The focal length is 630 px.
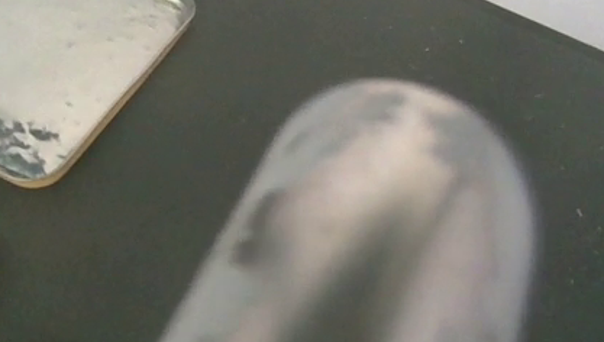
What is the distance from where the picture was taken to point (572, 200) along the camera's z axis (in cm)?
43.4

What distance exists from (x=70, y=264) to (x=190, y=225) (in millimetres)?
68

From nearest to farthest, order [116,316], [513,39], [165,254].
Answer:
[116,316] → [165,254] → [513,39]

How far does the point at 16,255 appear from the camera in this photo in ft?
1.06

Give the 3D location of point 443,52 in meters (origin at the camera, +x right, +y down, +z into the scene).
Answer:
(0.109, -0.090, 0.483)

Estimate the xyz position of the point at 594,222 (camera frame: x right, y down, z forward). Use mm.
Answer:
(199, 35, 429)

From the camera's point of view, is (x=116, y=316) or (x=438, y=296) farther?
(x=438, y=296)

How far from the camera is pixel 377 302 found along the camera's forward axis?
1.622 feet

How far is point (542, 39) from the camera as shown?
521 mm

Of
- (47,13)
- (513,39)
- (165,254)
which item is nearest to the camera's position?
(165,254)

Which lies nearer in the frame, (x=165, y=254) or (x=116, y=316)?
(x=116, y=316)

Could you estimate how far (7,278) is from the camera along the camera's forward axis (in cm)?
31.5

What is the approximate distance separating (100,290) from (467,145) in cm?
25.8

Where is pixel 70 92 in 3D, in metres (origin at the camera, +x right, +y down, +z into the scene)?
(-0.141, -0.048, 0.379)

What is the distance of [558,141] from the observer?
462 millimetres

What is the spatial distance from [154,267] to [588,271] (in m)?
0.27

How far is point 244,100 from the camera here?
412 millimetres

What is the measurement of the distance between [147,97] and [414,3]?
0.24 metres

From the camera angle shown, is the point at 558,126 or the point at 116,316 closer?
the point at 116,316

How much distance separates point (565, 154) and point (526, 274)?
112 mm

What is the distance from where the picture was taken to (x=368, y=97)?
1.441 ft

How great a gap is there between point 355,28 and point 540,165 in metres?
0.17

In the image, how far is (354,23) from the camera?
0.48 m
